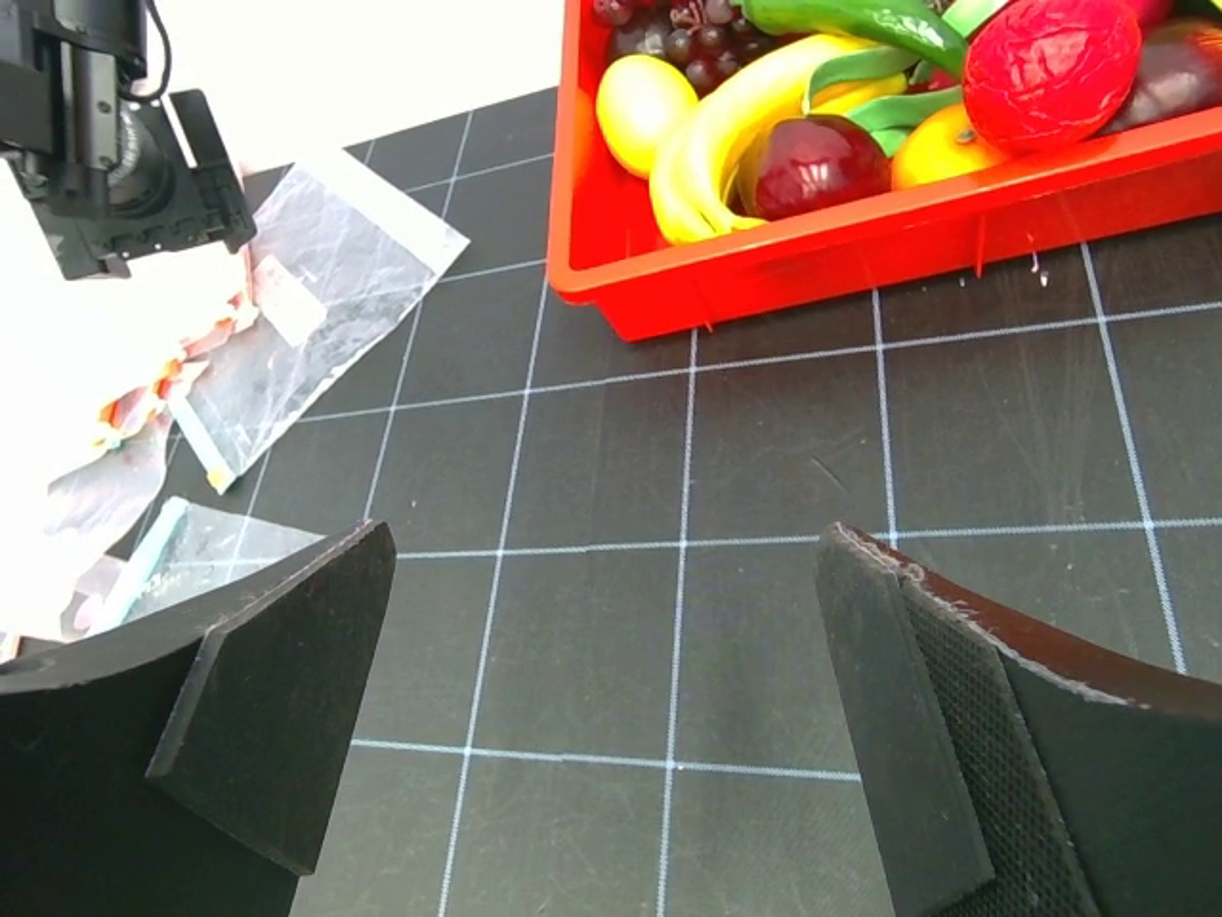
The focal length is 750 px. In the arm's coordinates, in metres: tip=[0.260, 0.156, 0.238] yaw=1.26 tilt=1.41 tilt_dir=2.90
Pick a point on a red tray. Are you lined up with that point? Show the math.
Red tray: at (1148, 176)
Going straight down, the gripper lands at: (801, 734)
Offset right in the picture ~ 0.192 m
Offset up in the picture ~ 0.220 m
Picture right, in the arm's axes = (cos(yaw), sin(yaw)) = (cos(1.26), sin(1.26)) = (0.306, 0.952)
Picture up, in the arm's axes = (-sin(yaw), cos(yaw)) = (-0.952, 0.306)
Move = offset right * picture right + offset up * picture up = 0.192 * (0.306, 0.952) + 0.220 * (-0.952, 0.306) = (-0.151, 0.250) m
New position = tip + move = (0.260, 0.156) + (-0.151, 0.250) = (0.109, 0.406) m
Distance to move = sqrt((-0.151)**2 + 0.250**2) = 0.292 m
Lined up (within 0.02 m)? 0.292 >= 0.02, so no
